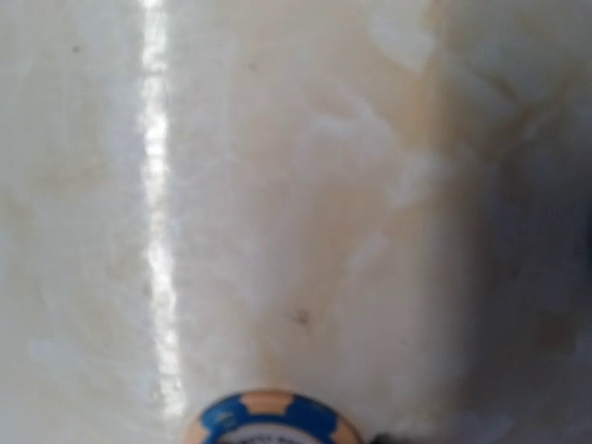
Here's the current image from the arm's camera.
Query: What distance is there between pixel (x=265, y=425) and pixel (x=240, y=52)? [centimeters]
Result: 7 centimeters
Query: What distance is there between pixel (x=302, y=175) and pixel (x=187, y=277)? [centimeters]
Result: 3 centimeters
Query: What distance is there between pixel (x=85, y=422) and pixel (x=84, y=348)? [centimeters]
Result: 2 centimeters
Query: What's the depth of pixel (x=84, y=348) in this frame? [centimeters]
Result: 9 centimeters
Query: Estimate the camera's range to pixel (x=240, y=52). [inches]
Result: 3 inches
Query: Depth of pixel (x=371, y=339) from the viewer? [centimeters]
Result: 9 centimeters
